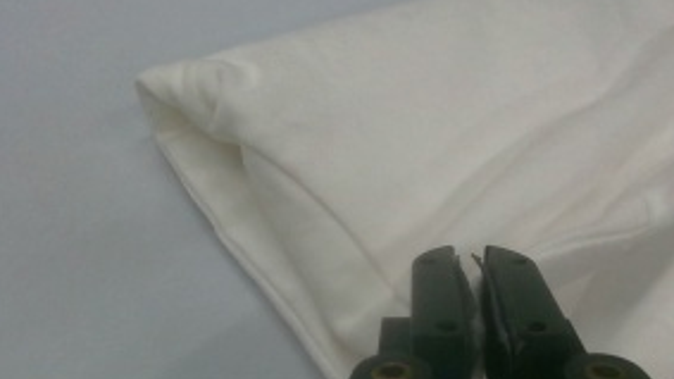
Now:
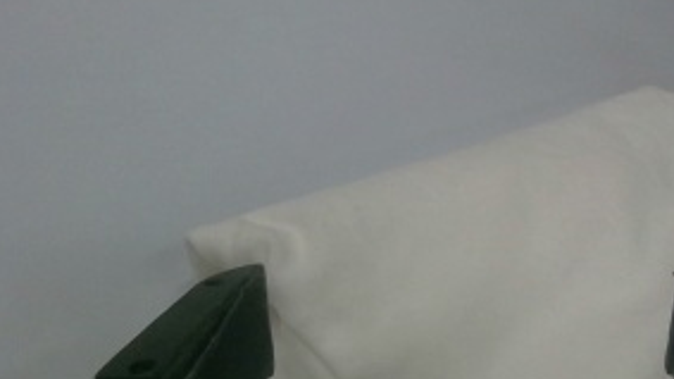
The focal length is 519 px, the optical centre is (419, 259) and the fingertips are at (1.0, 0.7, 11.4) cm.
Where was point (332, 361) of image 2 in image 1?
[294, 170]
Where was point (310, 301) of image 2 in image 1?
[266, 119]
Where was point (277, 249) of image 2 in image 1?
[229, 75]
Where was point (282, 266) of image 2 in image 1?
[234, 89]
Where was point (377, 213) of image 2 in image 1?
[331, 43]
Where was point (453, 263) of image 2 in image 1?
[414, 89]
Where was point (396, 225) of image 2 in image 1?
[352, 54]
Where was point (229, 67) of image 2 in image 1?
out of view
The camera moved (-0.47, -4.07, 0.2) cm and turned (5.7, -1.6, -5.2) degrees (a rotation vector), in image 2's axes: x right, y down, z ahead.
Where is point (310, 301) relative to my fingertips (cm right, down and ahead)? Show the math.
In image 1: (266, 119)
Lens distortion: small
With the camera's turn undone = (266, 119) rotated by (-5.7, 1.6, 5.2) degrees = (295, 162)
Shift in y = 162 - 301 = -139 px
Pixels from centre = 162 - 259 = -97 px
Depth = (focal length * move down - pixels from centre * move ahead) / shift = (519 * (-4.07) - (-97) * 0.2) / (-139) = (-2112.33 - (-19.4)) / (-139) = -2092.93 / (-139) = 15.1 cm
Right of the camera = (x - centre x) * depth / focal length = (310 - 419) * 15.1 / 519 = -3.2 cm
Down from the camera = (y - centre y) * depth / focal length = (301 - 259) * 15.1 / 519 = 1.2 cm
Offset = (right, down, depth) - fingertips = (-3.2, 1.2, 15.1) - (1.0, 0.7, 11.4) = (-4.2, 0.5, 3.7) cm
Between the fingers? no
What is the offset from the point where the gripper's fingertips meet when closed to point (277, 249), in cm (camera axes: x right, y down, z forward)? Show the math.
In image 1: (229, 75)
Lens distortion: small
With the camera's turn undone = (229, 75) rotated by (-5.7, 1.6, 5.2) degrees = (265, 118)
Shift in y = 118 - 249 = -131 px
Pixels from centre = 118 - 259 = -141 px
Depth = (focal length * move down - pixels from centre * move ahead) / shift = (519 * (-4.07) - (-141) * 0.2) / (-131) = (-2112.33 - (-28.2)) / (-131) = -2084.13 / (-131) = 15.9 cm
Right of the camera = (x - centre x) * depth / focal length = (277 - 419) * 15.9 / 519 = -4.4 cm
Down from the camera = (y - centre y) * depth / focal length = (249 - 259) * 15.9 / 519 = -0.3 cm
Offset = (right, down, depth) - fingertips = (-4.4, -0.3, 15.9) - (1.0, 0.7, 11.4) = (-5.4, -1.0, 4.5) cm
Between the fingers? no
